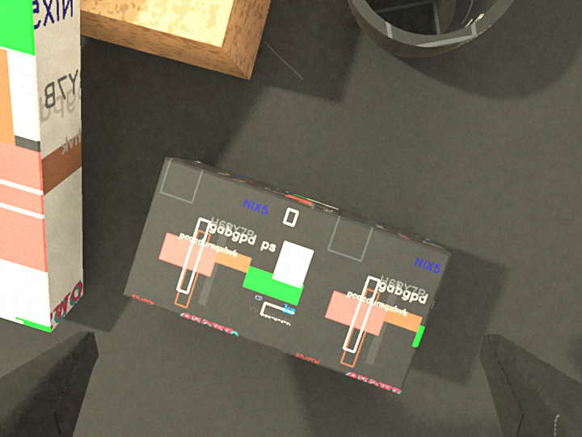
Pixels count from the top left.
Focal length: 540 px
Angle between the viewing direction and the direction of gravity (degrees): 6
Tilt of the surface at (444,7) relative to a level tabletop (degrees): 0
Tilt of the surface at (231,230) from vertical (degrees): 90
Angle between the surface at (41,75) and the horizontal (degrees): 90
